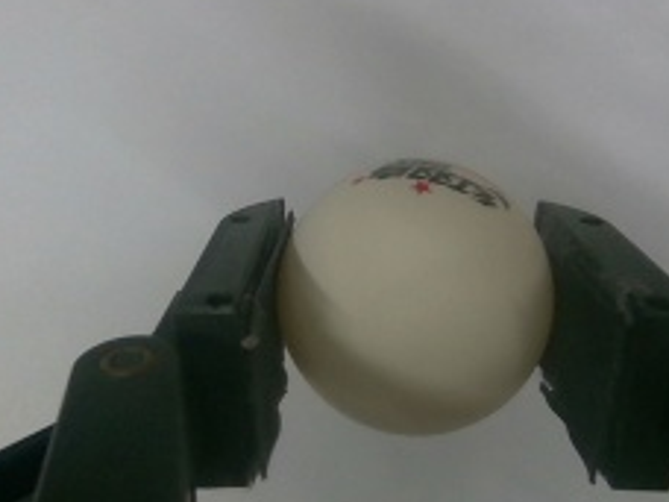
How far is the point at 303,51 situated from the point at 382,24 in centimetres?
2.4

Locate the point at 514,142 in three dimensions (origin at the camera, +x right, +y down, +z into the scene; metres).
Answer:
(0.051, -0.031, 0.176)

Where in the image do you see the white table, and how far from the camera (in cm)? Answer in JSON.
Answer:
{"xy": [19, 45], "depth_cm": 18.0}

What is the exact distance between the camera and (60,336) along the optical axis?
174 mm

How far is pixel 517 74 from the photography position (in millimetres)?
178

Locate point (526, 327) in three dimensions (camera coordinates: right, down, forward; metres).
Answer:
(0.025, 0.010, 0.083)

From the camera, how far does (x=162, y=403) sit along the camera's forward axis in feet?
0.209

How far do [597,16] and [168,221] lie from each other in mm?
135

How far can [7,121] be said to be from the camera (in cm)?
17.9

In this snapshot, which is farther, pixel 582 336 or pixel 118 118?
pixel 118 118

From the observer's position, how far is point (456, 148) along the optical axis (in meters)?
0.177

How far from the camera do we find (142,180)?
177 millimetres

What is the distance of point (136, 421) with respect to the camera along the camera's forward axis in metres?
0.062

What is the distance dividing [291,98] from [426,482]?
110mm

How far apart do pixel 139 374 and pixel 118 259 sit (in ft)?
0.375

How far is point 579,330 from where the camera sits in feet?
0.267
